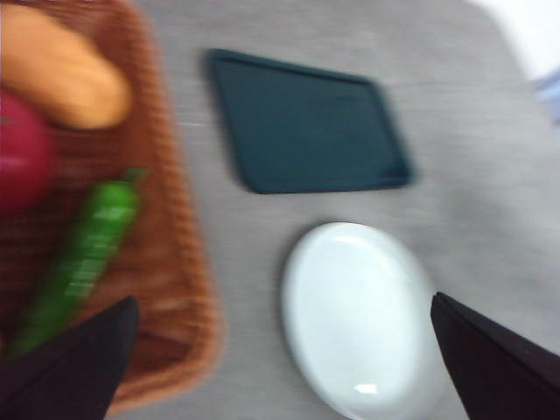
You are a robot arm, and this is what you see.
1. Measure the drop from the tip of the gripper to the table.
The drop is 8.2 inches.
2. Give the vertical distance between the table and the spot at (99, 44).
It's 1.5 inches up.
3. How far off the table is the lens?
The camera is at 12.4 inches.
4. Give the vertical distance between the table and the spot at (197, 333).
It's 2.5 inches up.
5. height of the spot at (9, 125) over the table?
It's 3.0 inches up.
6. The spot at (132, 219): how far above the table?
It's 1.0 inches up.
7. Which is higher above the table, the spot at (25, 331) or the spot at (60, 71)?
The spot at (60, 71) is higher.
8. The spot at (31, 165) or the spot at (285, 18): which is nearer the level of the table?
It's the spot at (285, 18).
